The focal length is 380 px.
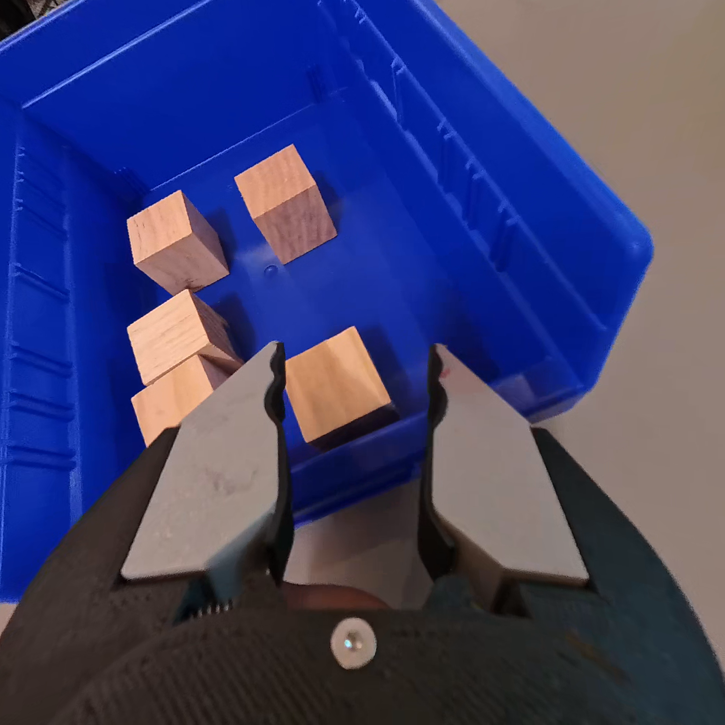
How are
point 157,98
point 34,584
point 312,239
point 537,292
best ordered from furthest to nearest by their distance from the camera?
point 157,98 → point 312,239 → point 537,292 → point 34,584

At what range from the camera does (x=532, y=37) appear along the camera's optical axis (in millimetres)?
266

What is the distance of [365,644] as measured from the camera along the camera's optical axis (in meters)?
0.050

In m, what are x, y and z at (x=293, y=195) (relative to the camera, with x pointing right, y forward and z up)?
(-0.037, 0.203, 0.087)

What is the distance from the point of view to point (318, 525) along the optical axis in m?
0.177

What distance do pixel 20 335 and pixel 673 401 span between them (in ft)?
0.937

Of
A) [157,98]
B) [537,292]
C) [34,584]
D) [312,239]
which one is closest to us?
[34,584]

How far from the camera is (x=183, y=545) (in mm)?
63

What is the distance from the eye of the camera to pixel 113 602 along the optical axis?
5.5 cm

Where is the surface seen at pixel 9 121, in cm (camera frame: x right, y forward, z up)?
(-20.6, 22.5, 14.0)

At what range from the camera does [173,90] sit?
25.8 centimetres

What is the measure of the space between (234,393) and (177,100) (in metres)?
0.261

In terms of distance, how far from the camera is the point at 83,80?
0.239 m

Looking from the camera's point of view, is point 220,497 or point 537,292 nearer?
point 220,497

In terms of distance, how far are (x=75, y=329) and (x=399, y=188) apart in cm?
19.4

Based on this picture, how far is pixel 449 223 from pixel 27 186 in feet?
0.760

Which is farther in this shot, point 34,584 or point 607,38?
point 607,38

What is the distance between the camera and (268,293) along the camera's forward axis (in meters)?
0.233

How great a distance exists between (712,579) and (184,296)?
254 mm

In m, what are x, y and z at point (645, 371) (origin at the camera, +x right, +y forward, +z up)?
(0.125, 0.168, -0.005)

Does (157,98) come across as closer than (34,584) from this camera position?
No

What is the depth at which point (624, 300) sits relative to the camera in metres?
0.095

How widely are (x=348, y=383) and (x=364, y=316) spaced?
66 millimetres
